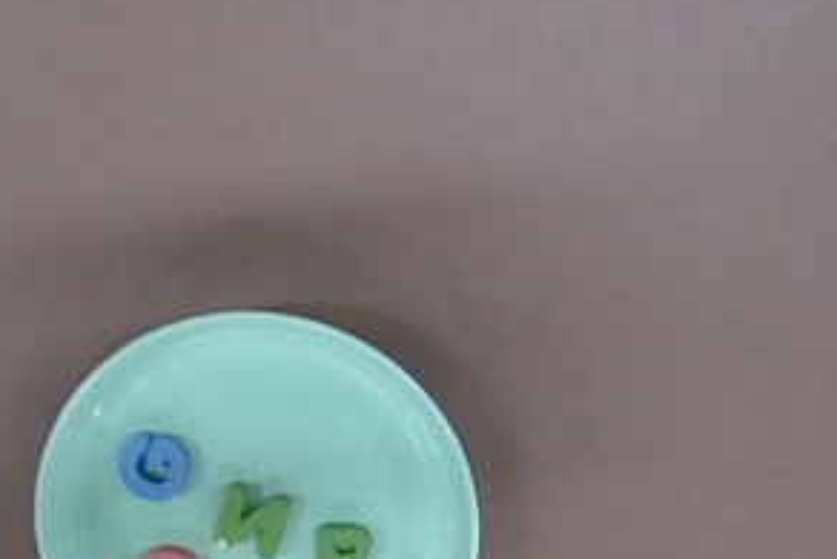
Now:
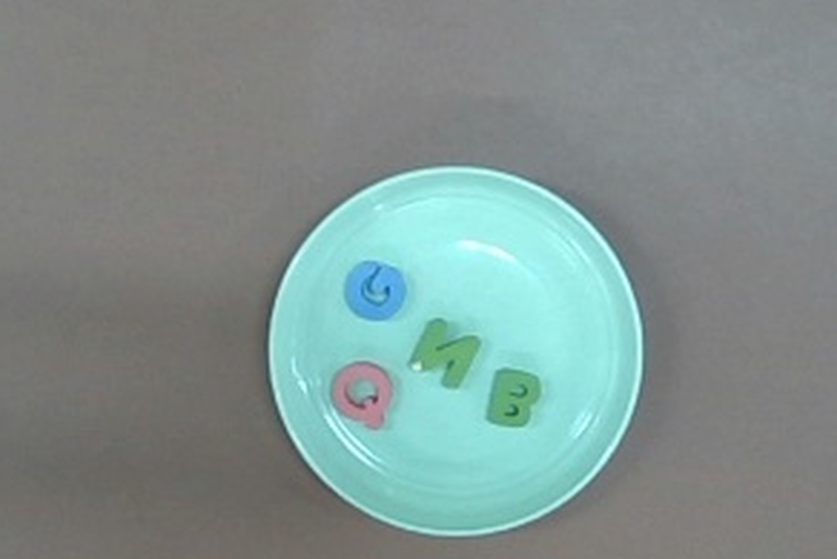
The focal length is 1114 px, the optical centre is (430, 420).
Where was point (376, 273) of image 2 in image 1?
[151, 446]
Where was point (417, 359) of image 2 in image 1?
[221, 534]
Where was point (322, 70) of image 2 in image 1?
[31, 224]
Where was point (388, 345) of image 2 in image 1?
[185, 523]
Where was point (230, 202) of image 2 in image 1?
out of view
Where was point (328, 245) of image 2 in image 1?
[84, 426]
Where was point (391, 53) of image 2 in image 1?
[106, 188]
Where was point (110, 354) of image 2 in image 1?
out of view
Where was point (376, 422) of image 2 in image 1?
out of view
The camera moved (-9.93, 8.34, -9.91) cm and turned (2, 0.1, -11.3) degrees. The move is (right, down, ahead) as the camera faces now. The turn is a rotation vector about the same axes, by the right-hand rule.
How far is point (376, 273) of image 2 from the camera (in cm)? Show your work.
Same point in image 1: (151, 446)
Lens distortion: small
Without the rotation = (151, 446) rotated by (-2, -0.1, 11.3) degrees = (145, 429)
Shift in x = 145 - 376 = -231 px
Pixels from centre = 145 - 430 = -285 px
Depth = (focal length × move right - pixels from centre × move ahead) / shift = (1114 × (-9.93) - (-285) × (-9.91)) / (-231) = (-11062.02 - 2824.35) / (-231) = -13886.37 / (-231) = 60.1 cm
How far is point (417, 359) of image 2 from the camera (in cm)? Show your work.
Same point in image 1: (221, 534)
Lens distortion: small
Without the rotation = (221, 534) rotated by (-2, -0.1, 11.3) degrees = (196, 530)
Shift in x = 196 - 417 = -221 px
Pixels from centre = 196 - 430 = -234 px
Depth = (focal length × move right - pixels from centre × move ahead) / shift = (1114 × (-9.93) - (-234) × (-9.91)) / (-221) = (-11062.02 - 2318.94) / (-221) = -13380.96 / (-221) = 60.5 cm
